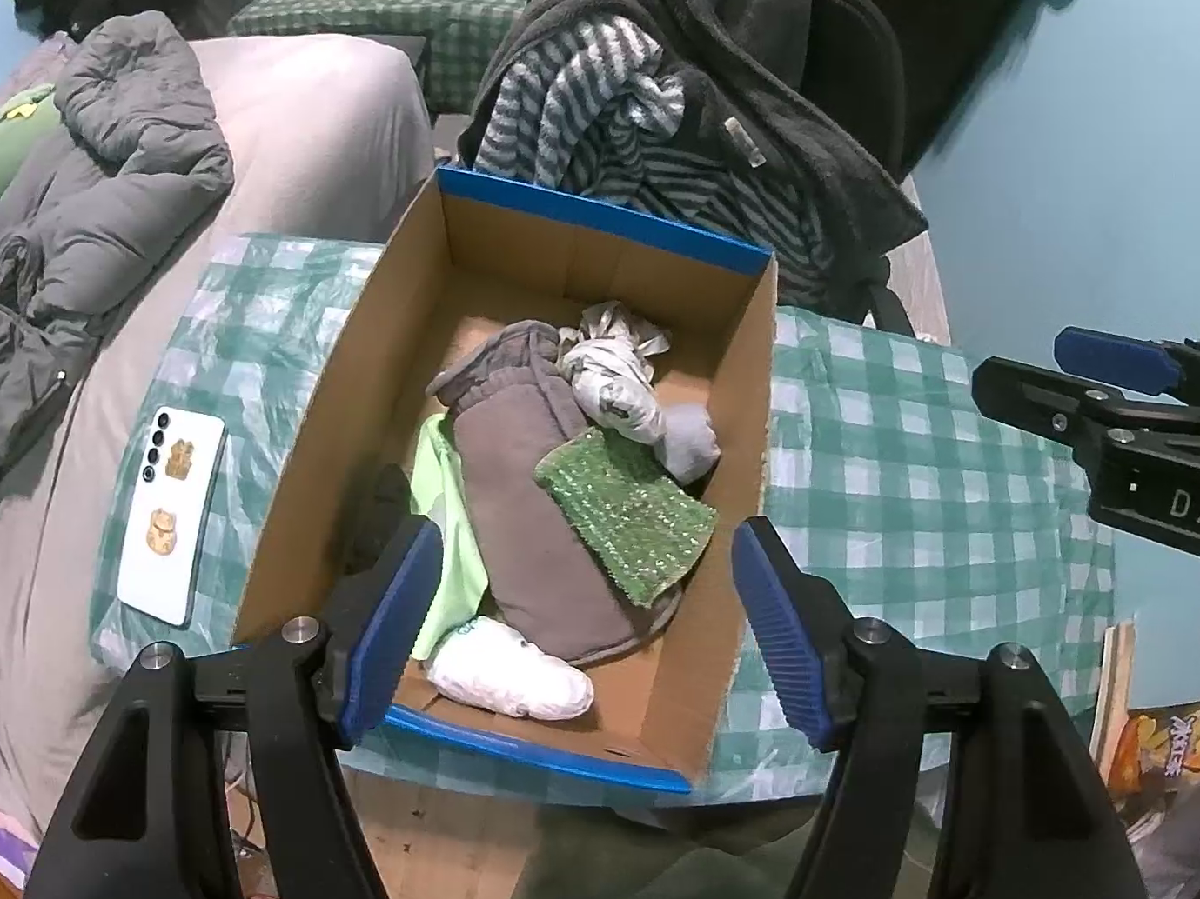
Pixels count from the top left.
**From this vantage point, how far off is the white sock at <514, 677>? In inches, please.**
approx. 9.8 inches

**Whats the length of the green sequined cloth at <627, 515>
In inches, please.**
approx. 4.1 inches

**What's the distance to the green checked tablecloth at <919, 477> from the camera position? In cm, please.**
approx. 38.3 centimetres

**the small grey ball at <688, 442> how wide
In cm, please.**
approx. 3.8 centimetres

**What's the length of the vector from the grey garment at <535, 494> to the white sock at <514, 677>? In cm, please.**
approx. 10.3 centimetres

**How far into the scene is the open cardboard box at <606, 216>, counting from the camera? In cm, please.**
approx. 31.7 centimetres

